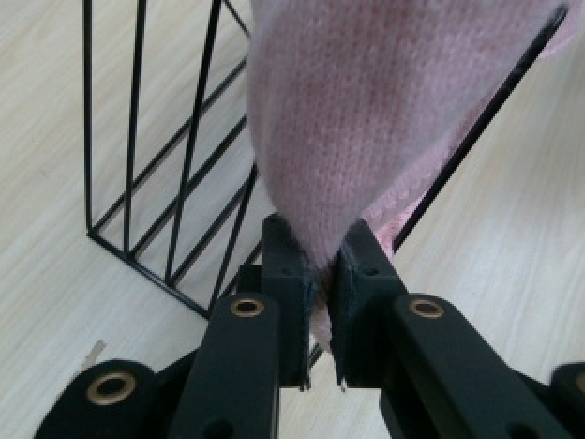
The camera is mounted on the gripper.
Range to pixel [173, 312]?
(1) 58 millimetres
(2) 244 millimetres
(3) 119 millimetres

(2)

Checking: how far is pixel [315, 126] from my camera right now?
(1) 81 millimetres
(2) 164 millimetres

(1)

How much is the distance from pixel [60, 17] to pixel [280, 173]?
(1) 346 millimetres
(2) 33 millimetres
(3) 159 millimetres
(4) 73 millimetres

(1)

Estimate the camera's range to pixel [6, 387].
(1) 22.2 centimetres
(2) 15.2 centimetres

(1)

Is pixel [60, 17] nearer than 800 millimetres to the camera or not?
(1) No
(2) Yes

(2)

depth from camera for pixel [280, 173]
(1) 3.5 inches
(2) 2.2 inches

(1)

